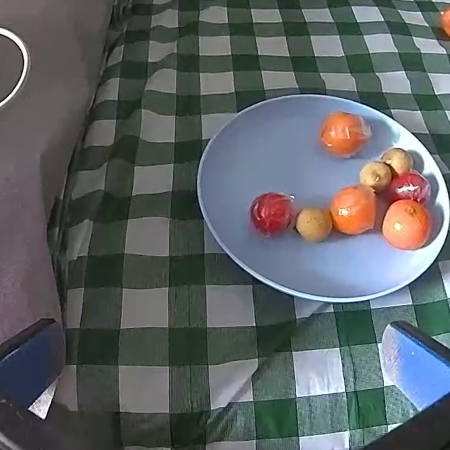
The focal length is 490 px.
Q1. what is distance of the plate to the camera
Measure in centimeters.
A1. Roughly 39.4 centimetres

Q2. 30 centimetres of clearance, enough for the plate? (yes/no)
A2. Yes

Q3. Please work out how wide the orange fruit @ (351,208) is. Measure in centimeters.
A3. Roughly 3.3 centimetres

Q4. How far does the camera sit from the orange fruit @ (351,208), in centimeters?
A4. Roughly 33.7 centimetres

